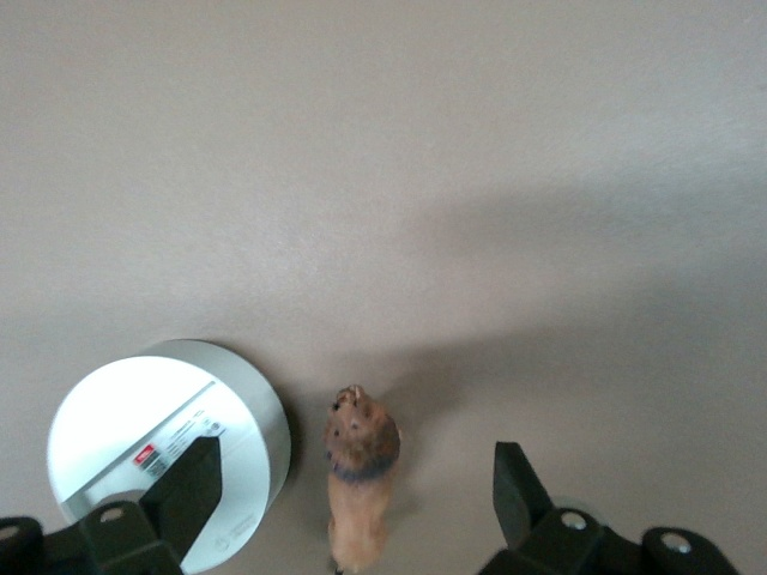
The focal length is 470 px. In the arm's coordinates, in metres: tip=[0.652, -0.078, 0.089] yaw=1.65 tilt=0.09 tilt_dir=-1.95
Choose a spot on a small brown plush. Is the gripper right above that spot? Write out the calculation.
Small brown plush: pixel (361, 436)
Going straight down, the gripper lands at: (366, 443)
Offset right in the picture ≈ -0.003 m
Offset up in the picture ≈ 0.003 m
Picture right, in the arm's axes = (cos(yaw), sin(yaw)) = (cos(1.65), sin(1.65)) = (-0.079, 0.997)
Picture up, in the arm's axes = (-sin(yaw), cos(yaw)) = (-0.997, -0.079)
Move = offset right * picture right + offset up * picture up = -0.003 * (-0.079, 0.997) + 0.003 * (-0.997, -0.079) = (-0.003, -0.003) m
New position = tip + move = (0.652, -0.078) + (-0.003, -0.003) = (0.649, -0.081) m
Distance to move = sqrt((-0.003)^2 + (-0.003)^2) = 0.004 m
Lined up (within 0.02 m)? 0.004 < 0.02, so yes
